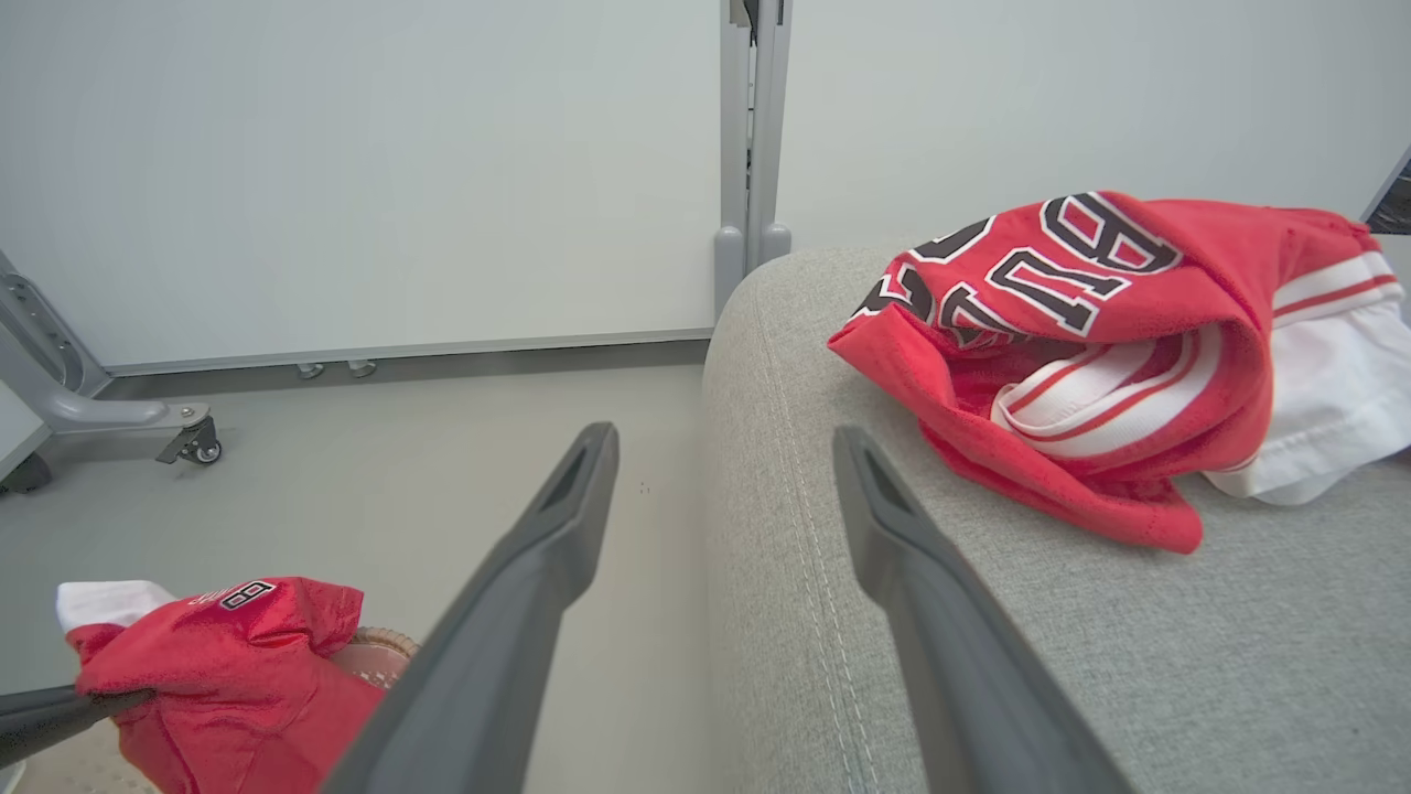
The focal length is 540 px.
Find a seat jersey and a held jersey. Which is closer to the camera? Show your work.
Seat jersey: pixel (1102, 331), depth ≈ 19.0 cm
Held jersey: pixel (219, 651), depth ≈ 28.5 cm
Depths: 19.0 < 28.5
Closer: seat jersey
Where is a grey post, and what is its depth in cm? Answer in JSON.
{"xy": [735, 162], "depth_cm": 68.0}
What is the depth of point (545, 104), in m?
0.619
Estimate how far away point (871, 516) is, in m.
0.084
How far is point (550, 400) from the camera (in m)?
0.819
